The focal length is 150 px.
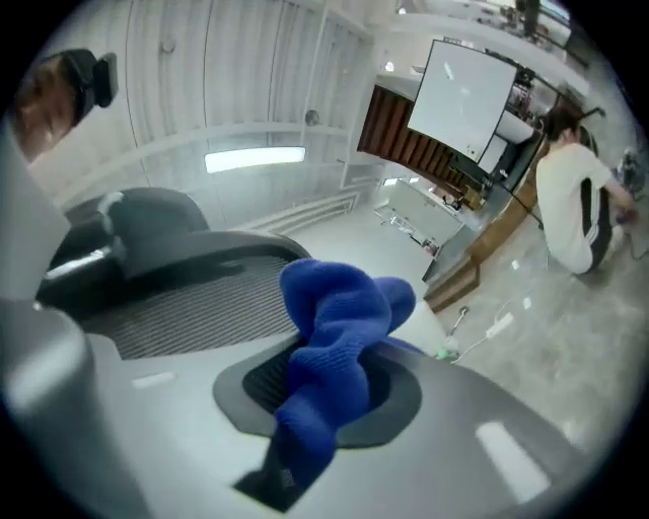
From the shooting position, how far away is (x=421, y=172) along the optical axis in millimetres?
2942

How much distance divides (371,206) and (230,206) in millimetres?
3329

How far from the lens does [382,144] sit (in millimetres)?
2487

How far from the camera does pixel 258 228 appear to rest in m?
2.104

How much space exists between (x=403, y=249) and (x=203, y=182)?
11.353ft

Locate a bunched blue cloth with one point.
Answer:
[341, 324]

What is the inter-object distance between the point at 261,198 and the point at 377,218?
2.646 metres

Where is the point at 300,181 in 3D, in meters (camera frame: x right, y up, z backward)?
(-0.376, 1.282, -2.414)

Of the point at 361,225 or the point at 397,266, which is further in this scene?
the point at 361,225

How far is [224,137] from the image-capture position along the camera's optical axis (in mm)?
1240

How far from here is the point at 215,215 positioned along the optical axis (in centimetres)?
179.2

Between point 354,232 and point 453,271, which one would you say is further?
point 354,232

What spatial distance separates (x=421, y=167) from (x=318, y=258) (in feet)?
10.264

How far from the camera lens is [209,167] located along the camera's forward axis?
1.122m

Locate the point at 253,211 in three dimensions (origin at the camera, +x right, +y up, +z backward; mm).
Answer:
(-1076, 719, -2188)

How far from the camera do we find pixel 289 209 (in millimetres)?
2255

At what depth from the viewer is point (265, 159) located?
1.459 metres
